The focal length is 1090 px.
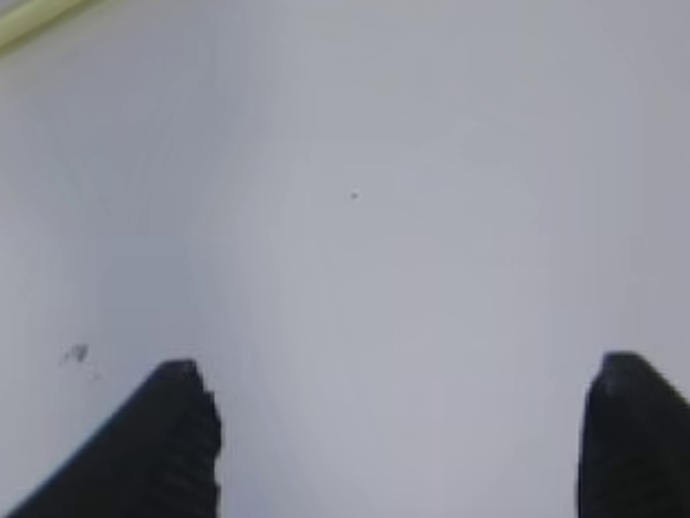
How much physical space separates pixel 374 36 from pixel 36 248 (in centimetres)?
11.3

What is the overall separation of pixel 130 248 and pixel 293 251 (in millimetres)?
46

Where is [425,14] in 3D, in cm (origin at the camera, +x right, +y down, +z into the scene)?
(2.3, -6.9, 30.6)

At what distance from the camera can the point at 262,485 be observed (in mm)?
335

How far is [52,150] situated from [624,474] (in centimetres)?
24.3

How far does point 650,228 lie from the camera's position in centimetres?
31.9

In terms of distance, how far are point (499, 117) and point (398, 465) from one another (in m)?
0.108

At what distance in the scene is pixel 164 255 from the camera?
0.320m

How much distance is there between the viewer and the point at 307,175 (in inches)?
12.40

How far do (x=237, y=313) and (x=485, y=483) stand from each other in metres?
0.090

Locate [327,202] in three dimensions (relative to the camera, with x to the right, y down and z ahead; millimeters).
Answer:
(-5, -16, 317)

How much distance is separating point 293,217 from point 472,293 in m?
0.057

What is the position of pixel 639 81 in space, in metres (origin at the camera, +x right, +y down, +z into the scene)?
(0.085, -0.051, 0.310)

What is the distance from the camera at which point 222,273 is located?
321mm

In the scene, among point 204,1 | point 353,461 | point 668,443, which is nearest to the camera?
point 668,443

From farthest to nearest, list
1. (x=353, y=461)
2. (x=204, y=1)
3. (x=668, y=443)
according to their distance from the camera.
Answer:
(x=353, y=461)
(x=204, y=1)
(x=668, y=443)

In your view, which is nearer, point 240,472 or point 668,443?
point 668,443

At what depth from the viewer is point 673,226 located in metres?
0.319

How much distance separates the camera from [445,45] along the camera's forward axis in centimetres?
30.7

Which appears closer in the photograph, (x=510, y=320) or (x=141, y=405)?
(x=141, y=405)

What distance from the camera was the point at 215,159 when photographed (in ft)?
1.030

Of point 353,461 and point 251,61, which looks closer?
point 251,61

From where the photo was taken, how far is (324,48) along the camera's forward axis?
1.008ft
